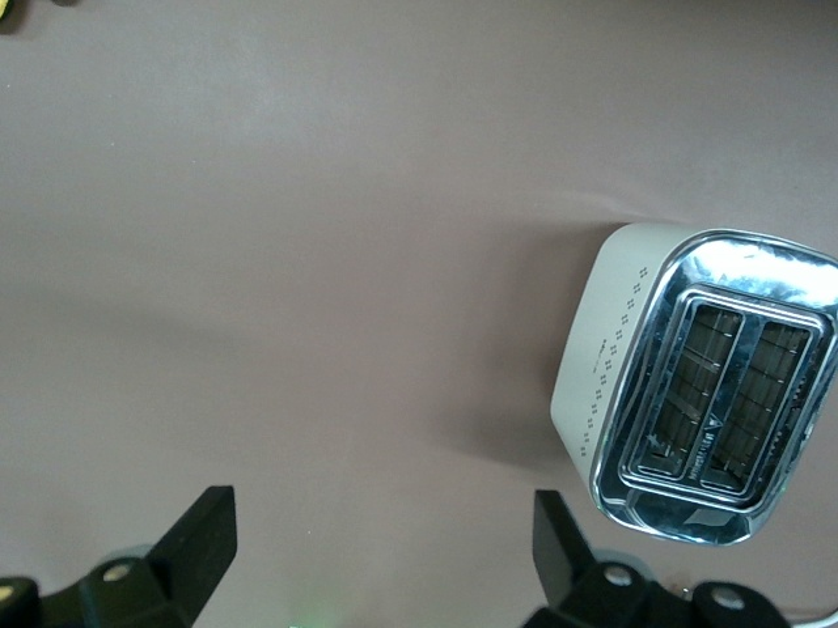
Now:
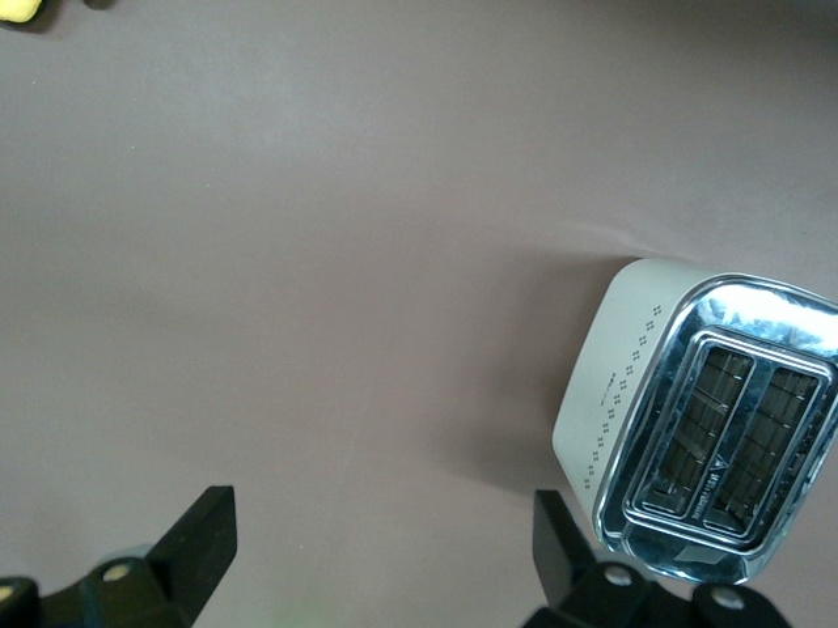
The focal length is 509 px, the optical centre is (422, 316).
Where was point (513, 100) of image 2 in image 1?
[491, 69]
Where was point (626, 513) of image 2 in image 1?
[622, 478]
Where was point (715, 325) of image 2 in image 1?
[701, 282]
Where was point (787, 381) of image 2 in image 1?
[780, 336]
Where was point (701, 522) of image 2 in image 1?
[698, 482]
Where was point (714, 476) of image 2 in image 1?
[709, 436]
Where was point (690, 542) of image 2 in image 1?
[688, 503]
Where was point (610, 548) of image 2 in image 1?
[609, 515]
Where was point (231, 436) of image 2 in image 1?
[232, 426]
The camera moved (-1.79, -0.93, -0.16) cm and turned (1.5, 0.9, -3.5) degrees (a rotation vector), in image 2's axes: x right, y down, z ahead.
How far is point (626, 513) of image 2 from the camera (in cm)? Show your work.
Same point in image 1: (622, 478)
Lens distortion: small
Corrected for the turn = (622, 478) rotated by (-1.5, -0.9, 3.5) degrees = (604, 504)
Shift in x = 604 − 626 = -22 px
Pixels from centre = 604 − 422 = 182 px
Depth = (focal length × move right − pixels from centre × move ahead) ÷ shift = (509 × (-1.79) − 182 × (-0.16)) ÷ (-22) = (-911.11 − (-29.12)) ÷ (-22) = -881.99 ÷ (-22) = 40.1 cm
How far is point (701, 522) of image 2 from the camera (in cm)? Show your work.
Same point in image 1: (698, 482)
Lens distortion: small
Corrected for the turn = (698, 482) rotated by (-1.5, -0.9, 3.5) degrees = (679, 512)
Shift in x = 679 − 701 = -22 px
Pixels from centre = 679 − 422 = 257 px
Depth = (focal length × move right − pixels from centre × move ahead) ÷ shift = (509 × (-1.79) − 257 × (-0.16)) ÷ (-22) = (-911.11 − (-41.12)) ÷ (-22) = -869.99 ÷ (-22) = 39.5 cm
